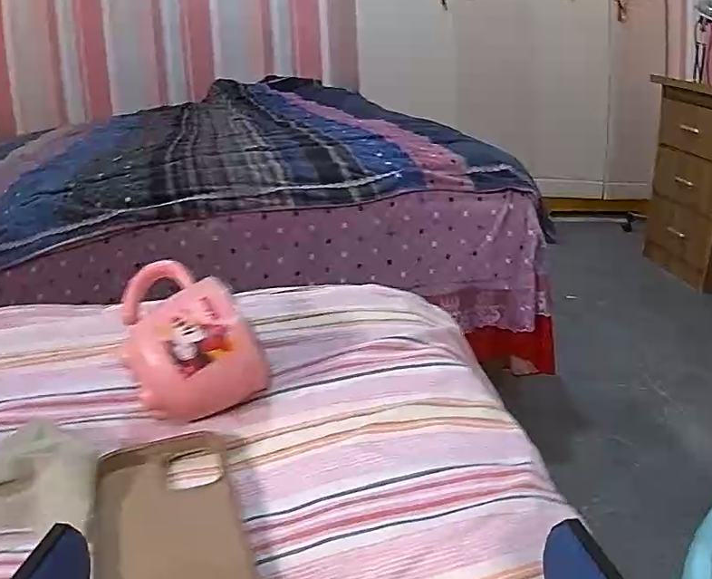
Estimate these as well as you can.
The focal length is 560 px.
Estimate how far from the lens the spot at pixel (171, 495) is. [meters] That's 0.262 m.
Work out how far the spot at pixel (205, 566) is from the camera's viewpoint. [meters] The camera is 0.220 m from the spot at pixel (205, 566).
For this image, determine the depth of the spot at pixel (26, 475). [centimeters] Close to 24.5 cm.
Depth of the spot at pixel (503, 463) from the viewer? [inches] It's about 11.1 in away.
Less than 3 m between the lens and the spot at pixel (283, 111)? Yes.
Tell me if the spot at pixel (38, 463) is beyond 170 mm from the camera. Yes.
